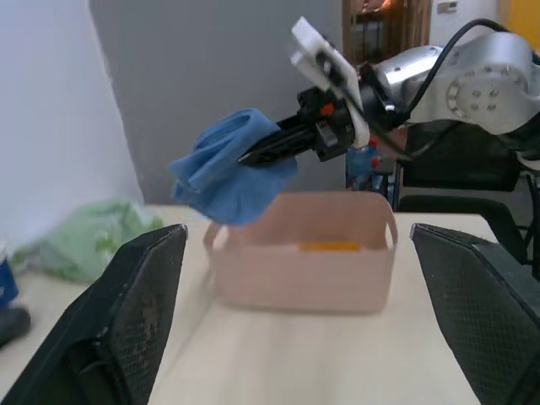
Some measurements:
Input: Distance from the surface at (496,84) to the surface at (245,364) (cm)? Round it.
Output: about 35 cm
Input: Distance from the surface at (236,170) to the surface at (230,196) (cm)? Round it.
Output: about 2 cm
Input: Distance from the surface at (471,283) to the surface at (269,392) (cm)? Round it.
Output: about 31 cm
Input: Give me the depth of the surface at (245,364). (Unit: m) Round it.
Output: about 0.37 m
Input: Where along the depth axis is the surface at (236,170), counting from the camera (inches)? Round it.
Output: about 11 in
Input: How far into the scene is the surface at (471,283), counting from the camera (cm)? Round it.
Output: about 7 cm
